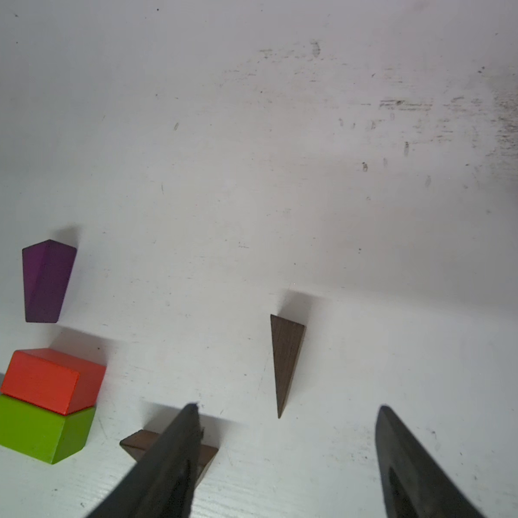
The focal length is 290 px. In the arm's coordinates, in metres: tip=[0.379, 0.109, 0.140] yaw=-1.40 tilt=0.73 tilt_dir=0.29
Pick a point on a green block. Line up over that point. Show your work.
Green block: pixel (42, 434)
Going straight down, the gripper lands at: (299, 375)
Error right in the picture ≈ -0.184 m
Error up in the picture ≈ -0.038 m
Picture right, in the arm's axes = (cos(yaw), sin(yaw)) = (cos(-1.40), sin(-1.40)) = (0.170, -0.985)
Picture up, in the arm's axes = (-sin(yaw), cos(yaw)) = (0.985, 0.170)
Move = error right × picture right + error up × picture up = -0.184 × (0.170, -0.985) + (-0.038) × (0.985, 0.170) = (-0.069, 0.175) m
New position = tip + move = (0.379, 0.109) + (-0.069, 0.175) = (0.310, 0.284) m
Distance to move = √((-0.069)² + 0.175²) = 0.188 m
Lined up before moving (within 0.02 m)? 0.188 ≥ 0.02, so no
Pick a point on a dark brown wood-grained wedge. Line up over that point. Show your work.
Dark brown wood-grained wedge: pixel (287, 331)
Going straight down, the gripper lands at: (299, 375)
Error right in the picture ≈ -0.006 m
Error up in the picture ≈ 0.030 m
Picture right, in the arm's axes = (cos(yaw), sin(yaw)) = (cos(-1.40), sin(-1.40)) = (0.170, -0.985)
Picture up, in the arm's axes = (-sin(yaw), cos(yaw)) = (0.985, 0.170)
Move = error right × picture right + error up × picture up = -0.006 × (0.170, -0.985) + 0.030 × (0.985, 0.170) = (0.029, 0.011) m
New position = tip + move = (0.379, 0.109) + (0.029, 0.011) = (0.408, 0.120) m
Distance to move = √(0.029² + 0.011²) = 0.031 m
Lined up before moving (within 0.02 m)? 0.031 ≥ 0.02, so no
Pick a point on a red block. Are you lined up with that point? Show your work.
Red block: pixel (54, 380)
Going straight down, the gripper lands at: (299, 375)
Error right in the picture ≈ -0.181 m
Error up in the picture ≈ -0.004 m
Picture right, in the arm's axes = (cos(yaw), sin(yaw)) = (cos(-1.40), sin(-1.40)) = (0.170, -0.985)
Picture up, in the arm's axes = (-sin(yaw), cos(yaw)) = (0.985, 0.170)
Move = error right × picture right + error up × picture up = -0.181 × (0.170, -0.985) + (-0.004) × (0.985, 0.170) = (-0.035, 0.178) m
New position = tip + move = (0.379, 0.109) + (-0.035, 0.178) = (0.344, 0.287) m
Distance to move = √((-0.035)² + 0.178²) = 0.181 m
Lined up (within 0.02 m)? 0.181 ≥ 0.02, so no
